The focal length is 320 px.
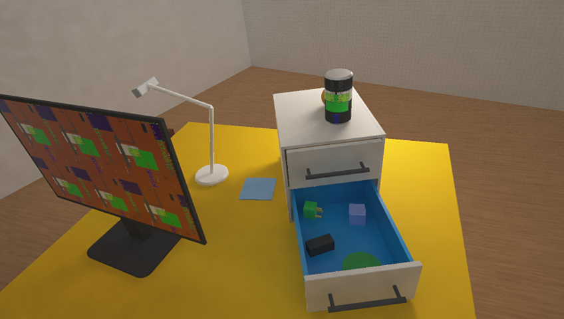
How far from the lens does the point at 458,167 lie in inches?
95.20

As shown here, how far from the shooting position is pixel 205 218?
915mm

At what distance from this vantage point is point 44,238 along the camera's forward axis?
2.21 m

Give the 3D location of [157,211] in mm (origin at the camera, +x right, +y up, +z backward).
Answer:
(-276, -115, -702)

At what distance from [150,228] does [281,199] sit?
38.0cm

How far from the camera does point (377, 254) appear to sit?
747mm

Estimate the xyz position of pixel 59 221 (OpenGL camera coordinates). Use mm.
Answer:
(-1653, -462, -2343)

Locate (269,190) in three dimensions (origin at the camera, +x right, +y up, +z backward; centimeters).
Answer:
(-4.0, -9.7, -98.5)

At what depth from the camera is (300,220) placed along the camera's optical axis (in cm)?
86.0

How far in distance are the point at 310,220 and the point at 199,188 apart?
1.300 feet

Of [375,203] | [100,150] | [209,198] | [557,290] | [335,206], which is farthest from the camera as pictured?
[557,290]

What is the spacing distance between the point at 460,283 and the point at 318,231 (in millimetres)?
333

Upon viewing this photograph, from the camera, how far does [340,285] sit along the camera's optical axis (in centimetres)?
60.4

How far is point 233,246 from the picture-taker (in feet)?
2.69

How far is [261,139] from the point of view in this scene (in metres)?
1.25

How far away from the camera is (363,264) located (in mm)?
725

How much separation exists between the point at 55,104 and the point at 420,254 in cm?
85.5

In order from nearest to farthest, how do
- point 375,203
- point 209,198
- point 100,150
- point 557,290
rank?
point 100,150
point 375,203
point 209,198
point 557,290

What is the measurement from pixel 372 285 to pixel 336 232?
21.2cm

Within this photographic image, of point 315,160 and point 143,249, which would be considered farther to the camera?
point 143,249

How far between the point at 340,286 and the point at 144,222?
0.48 metres

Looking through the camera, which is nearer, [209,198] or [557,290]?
[209,198]

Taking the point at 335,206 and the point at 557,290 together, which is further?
the point at 557,290
